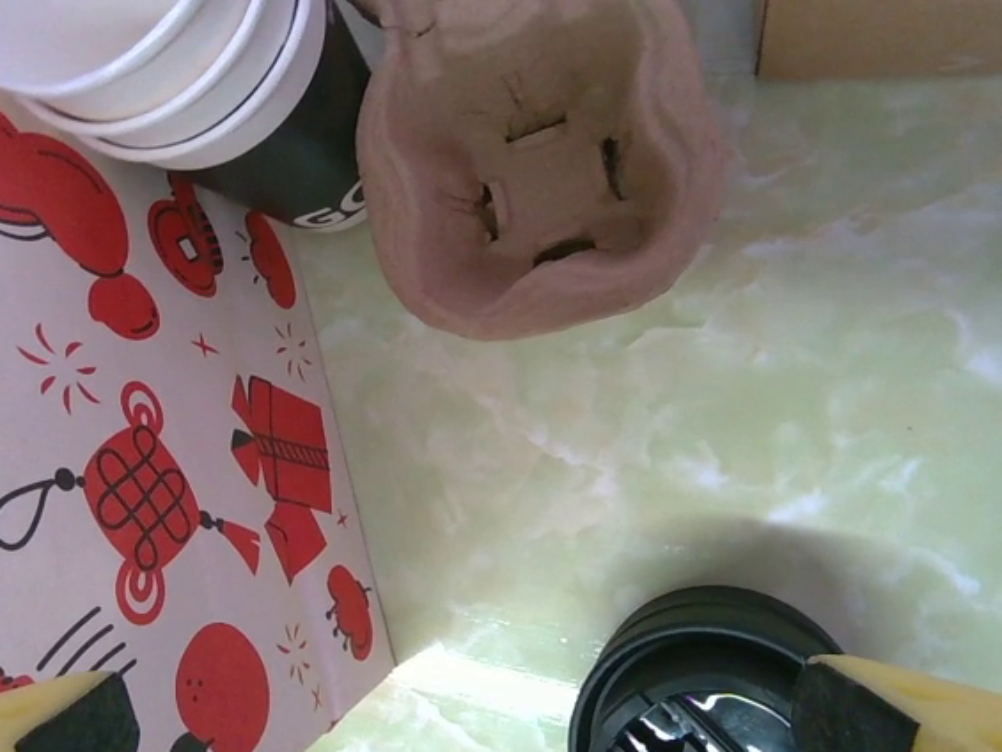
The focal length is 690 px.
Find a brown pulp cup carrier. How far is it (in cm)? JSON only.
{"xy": [534, 160], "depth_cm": 24.4}
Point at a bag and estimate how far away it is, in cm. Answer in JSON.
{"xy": [38, 444], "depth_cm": 15.8}
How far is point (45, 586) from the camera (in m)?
0.143
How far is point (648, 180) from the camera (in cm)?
20.6
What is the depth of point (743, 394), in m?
0.237
